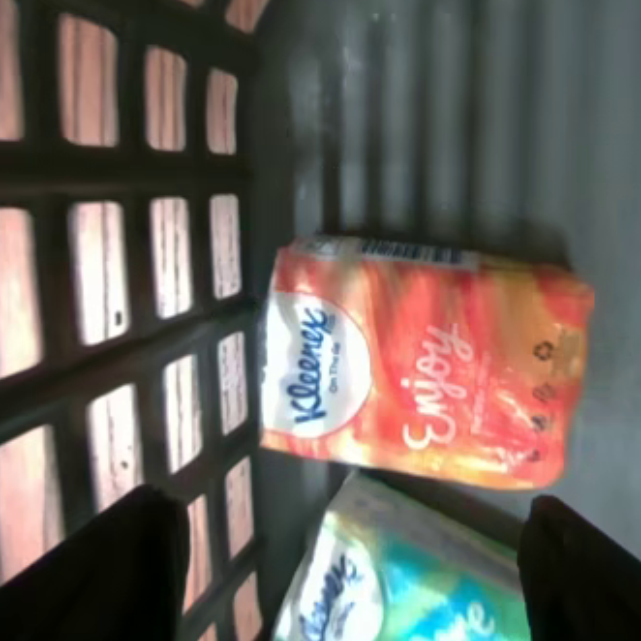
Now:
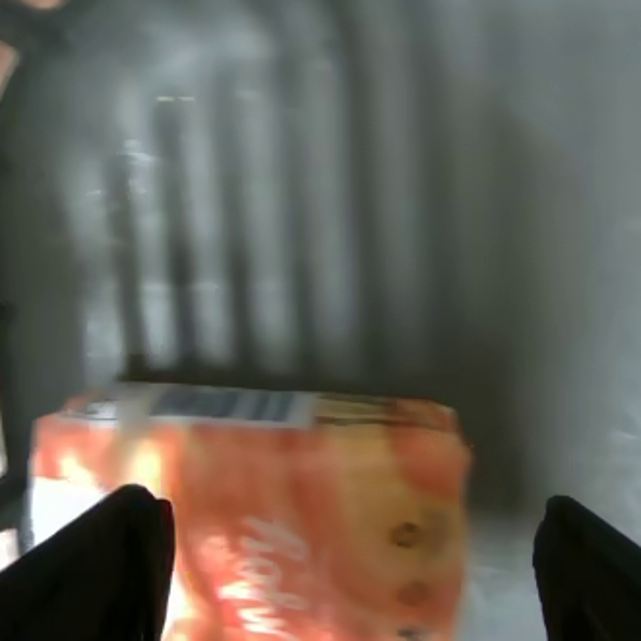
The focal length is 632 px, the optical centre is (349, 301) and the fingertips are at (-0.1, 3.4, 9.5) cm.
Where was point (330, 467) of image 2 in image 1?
[492, 298]
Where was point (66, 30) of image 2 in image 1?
out of view
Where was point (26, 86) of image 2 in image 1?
[280, 1]
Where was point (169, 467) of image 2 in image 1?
[374, 289]
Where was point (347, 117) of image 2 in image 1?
[521, 40]
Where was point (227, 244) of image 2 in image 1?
[413, 137]
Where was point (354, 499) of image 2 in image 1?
[508, 321]
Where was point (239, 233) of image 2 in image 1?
[424, 128]
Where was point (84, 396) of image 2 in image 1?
[303, 240]
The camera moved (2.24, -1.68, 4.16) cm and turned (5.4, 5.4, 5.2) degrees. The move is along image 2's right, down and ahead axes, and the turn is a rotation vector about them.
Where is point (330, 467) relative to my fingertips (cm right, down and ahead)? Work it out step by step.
In image 1: (492, 298)
Lens distortion: small
With the camera's turn undone = (492, 298) rotated by (-5.4, -5.4, -5.2) degrees = (433, 347)
Disparity in y = 347 − 467 = -120 px
Pixels from centre = 347 − 301 = 46 px
Depth = (focal length × move down − pixels from centre × move ahead) ÷ disparity = (632 × (-1.68) − 46 × 4.16) ÷ (-120) = (-1061.76 − 191.36) ÷ (-120) = -1253.12 ÷ (-120) = 10.4 cm
Right of the camera = (x − centre x) × depth ÷ focal length = (330 − 349) × 10.4 ÷ 632 = -0.3 cm
Down from the camera = (y − centre y) × depth ÷ focal length = (467 − 301) × 10.4 ÷ 632 = 2.7 cm
Offset = (right, down, depth) − fingertips = (-0.3, 2.7, 10.4) − (-0.1, 3.4, 9.5) = (-0.2, -0.7, 0.9) cm
Would closing now pinch that exact spot? maybe
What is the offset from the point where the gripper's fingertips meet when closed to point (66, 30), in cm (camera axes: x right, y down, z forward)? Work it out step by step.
In image 1: out of view, so can't triangulate
Estimated depth ≈ 11.6 cm
Right of the camera = (x − centre x) × depth ÷ focal length = (66 − 349) × 11.6 ÷ 632 = -5.2 cm
Down from the camera = (y − centre y) × depth ÷ focal length = (30 − 301) × 11.6 ÷ 632 = -5.0 cm
Offset = (right, down, depth) − fingertips = (-5.2, -5.0, 11.6) − (-0.1, 3.4, 9.5) = (-5.1, -8.4, 2.1) cm
Would closing now pinch that exact spot? no
